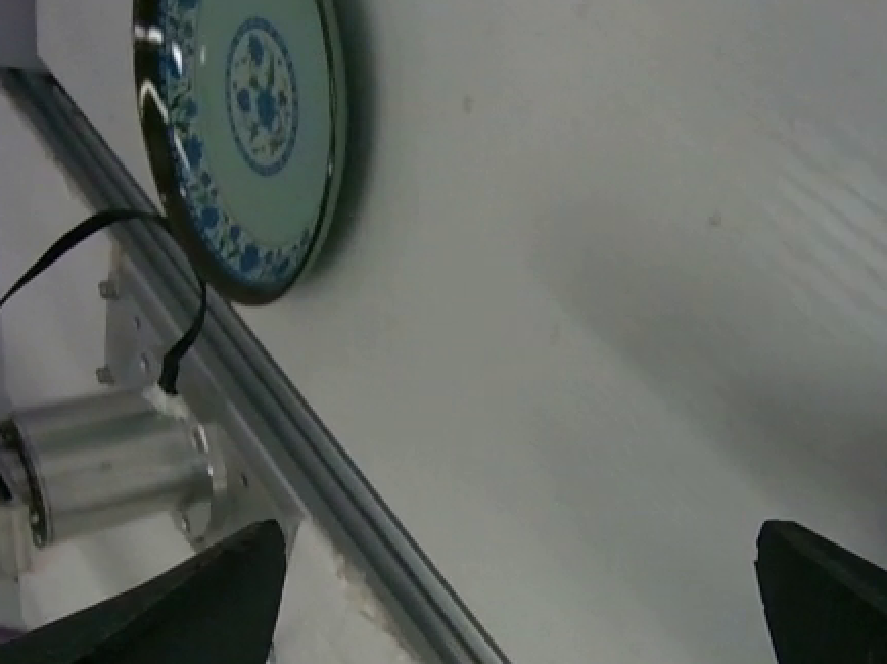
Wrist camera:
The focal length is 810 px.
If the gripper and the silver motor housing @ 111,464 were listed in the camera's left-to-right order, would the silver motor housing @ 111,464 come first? yes
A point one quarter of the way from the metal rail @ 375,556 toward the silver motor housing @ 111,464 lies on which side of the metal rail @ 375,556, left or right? left
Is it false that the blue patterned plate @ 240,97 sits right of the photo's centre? yes
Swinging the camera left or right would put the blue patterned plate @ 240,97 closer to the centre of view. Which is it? left
